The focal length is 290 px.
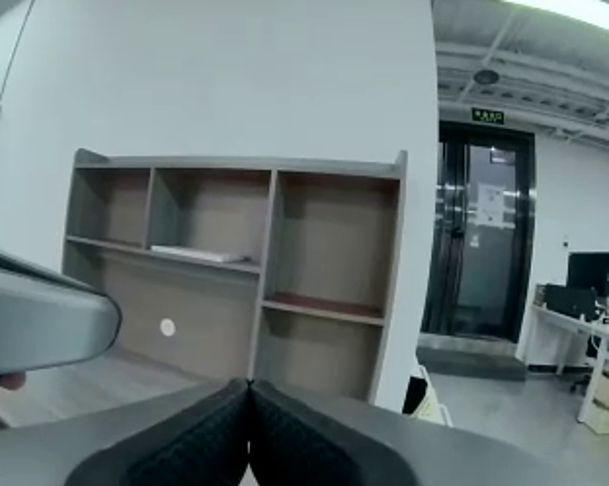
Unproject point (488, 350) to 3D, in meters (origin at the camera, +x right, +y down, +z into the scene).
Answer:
(2.117, 1.198, 3.075)

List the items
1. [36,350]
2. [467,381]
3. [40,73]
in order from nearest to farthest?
[36,350] → [40,73] → [467,381]

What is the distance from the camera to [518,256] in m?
3.120

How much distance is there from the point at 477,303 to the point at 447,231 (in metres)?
0.891

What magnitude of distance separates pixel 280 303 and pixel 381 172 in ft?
1.057

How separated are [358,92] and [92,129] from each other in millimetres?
861

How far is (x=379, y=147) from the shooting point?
0.677m

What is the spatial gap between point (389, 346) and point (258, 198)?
472mm

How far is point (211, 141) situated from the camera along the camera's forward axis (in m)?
0.737

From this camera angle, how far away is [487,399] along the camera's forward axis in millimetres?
2274

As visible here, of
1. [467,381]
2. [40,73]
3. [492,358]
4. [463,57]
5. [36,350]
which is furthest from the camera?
[492,358]

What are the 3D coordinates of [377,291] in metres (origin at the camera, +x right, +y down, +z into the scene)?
(0.168, 0.110, 0.671)

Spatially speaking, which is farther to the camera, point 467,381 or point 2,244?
point 467,381

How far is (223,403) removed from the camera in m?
0.087

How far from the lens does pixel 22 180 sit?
866 millimetres

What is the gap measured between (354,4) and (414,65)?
0.810ft

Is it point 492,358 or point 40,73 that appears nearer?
point 40,73

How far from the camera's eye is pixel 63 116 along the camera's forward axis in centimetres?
83.0

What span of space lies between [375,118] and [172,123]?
0.556 meters

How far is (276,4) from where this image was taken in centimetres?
71.2

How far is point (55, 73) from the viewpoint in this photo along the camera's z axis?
2.777 ft

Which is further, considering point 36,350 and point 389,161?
point 389,161

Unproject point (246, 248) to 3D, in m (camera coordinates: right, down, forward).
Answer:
(-0.143, 0.015, 0.723)
